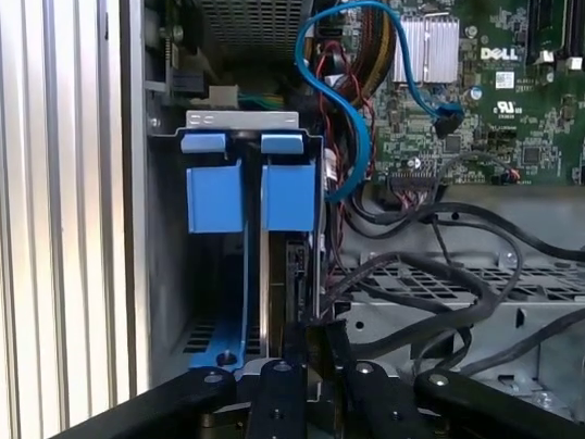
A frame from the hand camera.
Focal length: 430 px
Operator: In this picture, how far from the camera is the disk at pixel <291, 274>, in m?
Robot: 0.179
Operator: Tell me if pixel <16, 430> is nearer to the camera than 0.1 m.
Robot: no
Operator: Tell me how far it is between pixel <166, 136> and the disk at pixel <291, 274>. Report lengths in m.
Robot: 0.075
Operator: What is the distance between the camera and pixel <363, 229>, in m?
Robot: 0.321
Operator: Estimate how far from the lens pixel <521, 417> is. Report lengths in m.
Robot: 0.086
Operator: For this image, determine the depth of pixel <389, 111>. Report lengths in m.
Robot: 0.301
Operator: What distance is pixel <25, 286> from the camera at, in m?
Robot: 0.321
